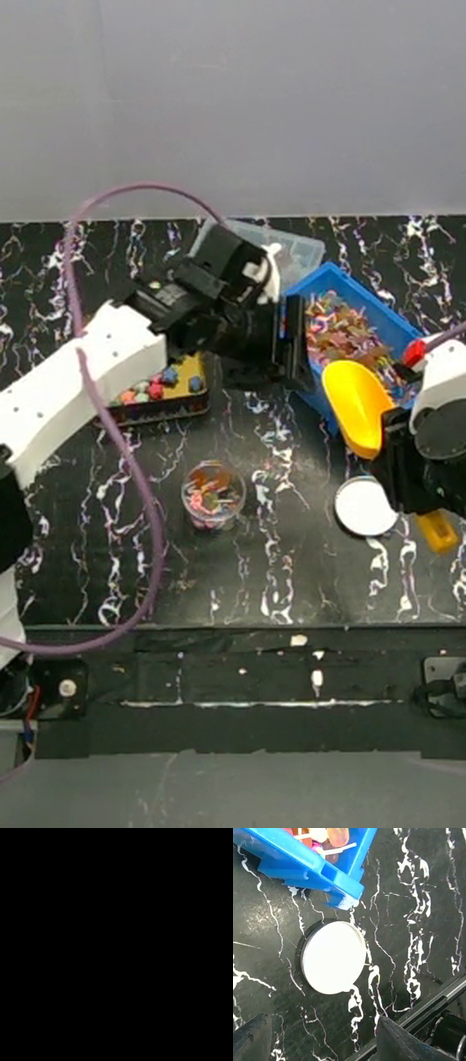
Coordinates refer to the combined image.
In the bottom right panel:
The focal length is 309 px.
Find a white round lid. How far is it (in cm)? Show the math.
Location: (333, 956)
Edge pixels: (319, 992), (342, 920)
Apparent span = √((342 - 319)² + (992 - 920)²) = 76 px
Physical span ≈ 8.6 cm
Distance = focal length · physical span / apparent span = 309 · 8.6 / 76 = 35.0 cm
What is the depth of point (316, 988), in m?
0.355
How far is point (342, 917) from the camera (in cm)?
35.4
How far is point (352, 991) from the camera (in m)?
0.400
